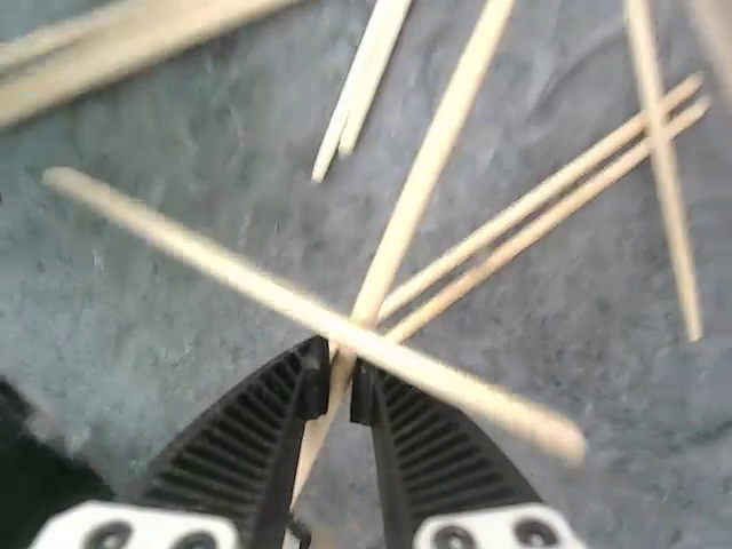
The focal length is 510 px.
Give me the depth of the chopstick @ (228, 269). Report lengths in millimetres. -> About 202 mm.
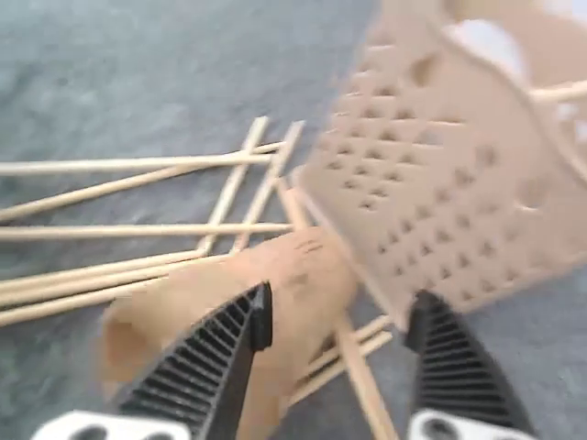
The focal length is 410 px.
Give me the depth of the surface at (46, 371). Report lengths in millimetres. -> About 196 mm.
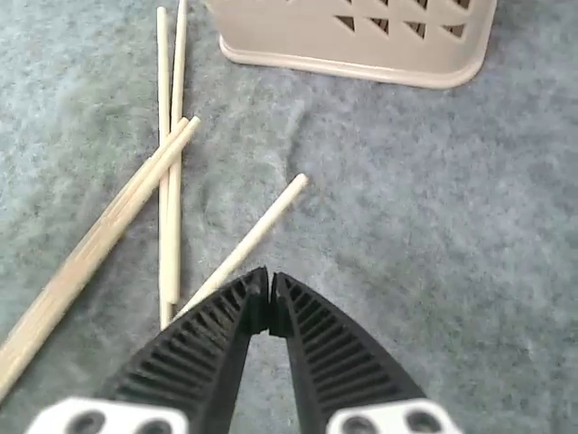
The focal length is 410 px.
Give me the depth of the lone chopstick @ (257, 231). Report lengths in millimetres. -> About 191 mm.
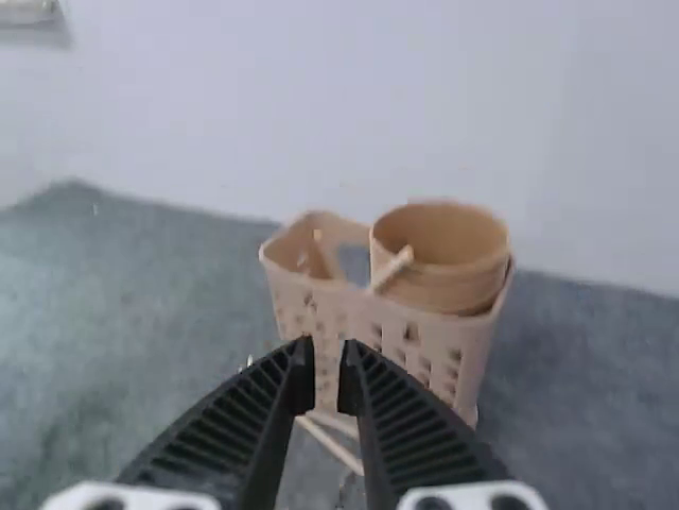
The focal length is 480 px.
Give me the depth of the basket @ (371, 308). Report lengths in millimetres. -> About 274 mm.
